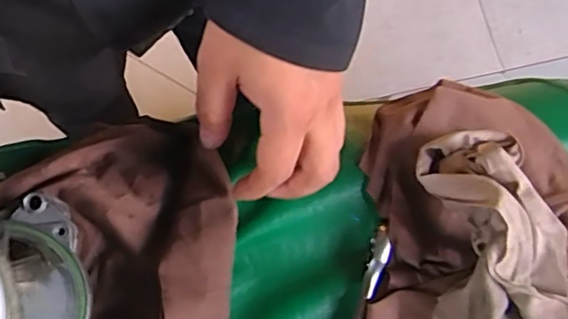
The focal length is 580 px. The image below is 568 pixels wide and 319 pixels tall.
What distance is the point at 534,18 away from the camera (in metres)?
1.328

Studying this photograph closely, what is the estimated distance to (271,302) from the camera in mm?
392

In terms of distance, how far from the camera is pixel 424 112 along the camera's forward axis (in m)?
0.433

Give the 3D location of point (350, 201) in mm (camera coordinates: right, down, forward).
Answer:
(46, 29, 408)

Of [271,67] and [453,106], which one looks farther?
[453,106]

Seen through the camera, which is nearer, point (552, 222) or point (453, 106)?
point (552, 222)

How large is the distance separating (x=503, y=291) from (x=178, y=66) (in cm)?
93.4

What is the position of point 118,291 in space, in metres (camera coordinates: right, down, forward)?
(-0.113, 0.089, 0.385)

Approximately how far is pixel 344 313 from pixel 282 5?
8.25 inches

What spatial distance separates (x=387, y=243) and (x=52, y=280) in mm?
215

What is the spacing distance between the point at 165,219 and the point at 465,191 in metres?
0.195

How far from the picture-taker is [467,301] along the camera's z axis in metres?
0.364

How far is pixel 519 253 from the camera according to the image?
0.359m

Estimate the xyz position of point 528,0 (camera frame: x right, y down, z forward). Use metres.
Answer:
(0.549, -0.359, 1.338)

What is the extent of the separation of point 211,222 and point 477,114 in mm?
210

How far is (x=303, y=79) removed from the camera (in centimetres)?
31.0

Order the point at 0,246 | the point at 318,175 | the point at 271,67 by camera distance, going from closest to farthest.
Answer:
1. the point at 0,246
2. the point at 271,67
3. the point at 318,175

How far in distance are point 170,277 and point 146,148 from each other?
0.357ft

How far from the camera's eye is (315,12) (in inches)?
11.64

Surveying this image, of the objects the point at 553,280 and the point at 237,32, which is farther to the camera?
the point at 553,280

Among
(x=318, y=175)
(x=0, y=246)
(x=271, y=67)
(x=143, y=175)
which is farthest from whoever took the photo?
(x=143, y=175)

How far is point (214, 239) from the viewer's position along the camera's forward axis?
369mm

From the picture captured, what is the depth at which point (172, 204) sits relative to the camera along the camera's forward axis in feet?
1.275
